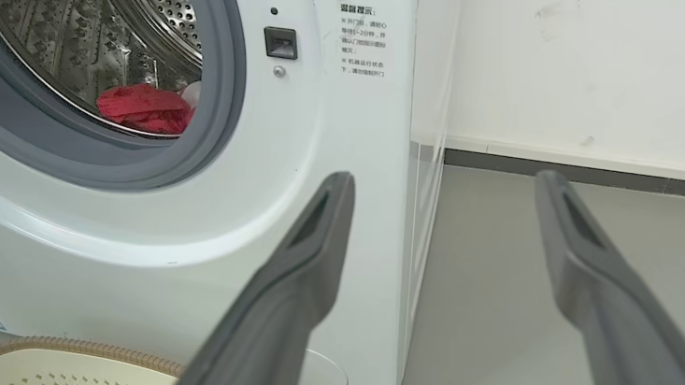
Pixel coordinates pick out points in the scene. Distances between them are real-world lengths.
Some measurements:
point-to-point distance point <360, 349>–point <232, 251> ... 6.8in
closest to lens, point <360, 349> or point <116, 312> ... point <360, 349>
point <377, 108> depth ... 12.7in
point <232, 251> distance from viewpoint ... 18.2in
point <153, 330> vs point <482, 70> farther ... point <482, 70>
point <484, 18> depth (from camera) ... 32.3in
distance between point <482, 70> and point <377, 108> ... 25.4in
